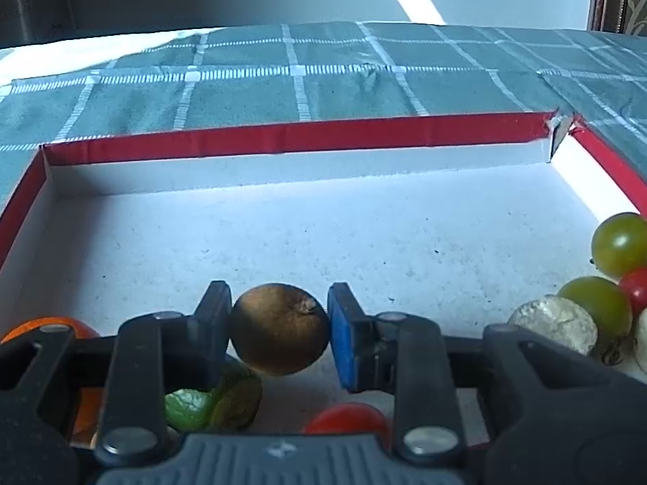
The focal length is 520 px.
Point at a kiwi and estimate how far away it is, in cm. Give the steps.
Location: (279, 328)
Edges: (257, 286), (299, 370)
Apparent size = √((299 − 257)² + (370 − 286)²) = 94 px
Actual size ≈ 2.6 cm
Depth = focal length × actual size / apparent size = 520 × 2.6 / 94 = 14.4 cm
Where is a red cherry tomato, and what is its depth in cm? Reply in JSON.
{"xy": [646, 287], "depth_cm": 17.6}
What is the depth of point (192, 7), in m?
1.141
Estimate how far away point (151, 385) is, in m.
0.075
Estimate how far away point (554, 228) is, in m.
0.249
